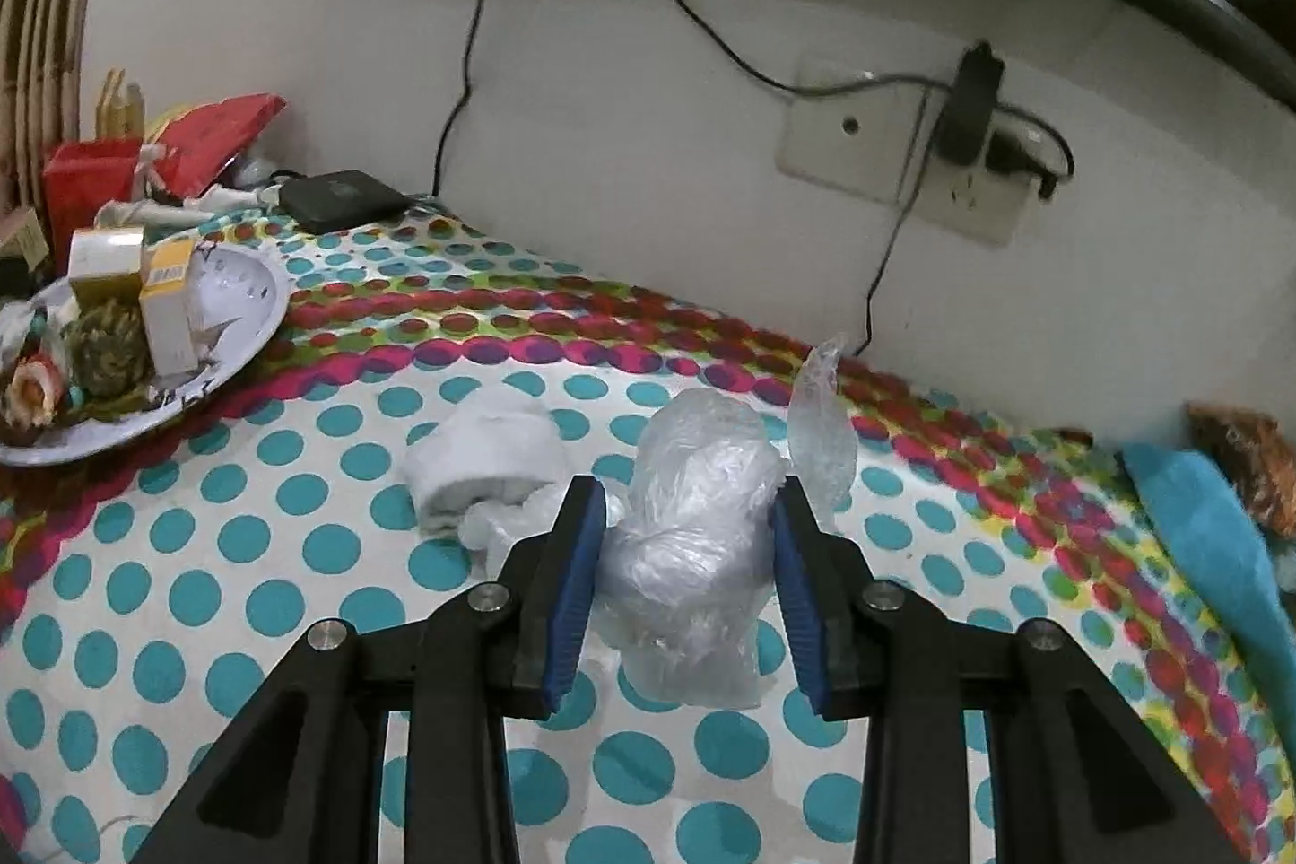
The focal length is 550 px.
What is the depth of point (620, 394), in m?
0.301
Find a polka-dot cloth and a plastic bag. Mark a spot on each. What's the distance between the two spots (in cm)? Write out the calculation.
Polka-dot cloth: at (271, 520), depth ≈ 16.7 cm
Plastic bag: at (819, 423), depth ≈ 16.2 cm
Offset in the image plane ≈ 21.1 cm
Depth offset = 16.7 - 16.2 = 0.5 cm
Straight-line distance = √(offset in the image plane² + depth offset²) = √(21.1² + 0.5²) = 21.1 cm
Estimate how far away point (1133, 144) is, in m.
0.265
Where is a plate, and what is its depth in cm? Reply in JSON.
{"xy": [240, 286], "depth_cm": 29.3}
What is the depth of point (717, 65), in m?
0.352
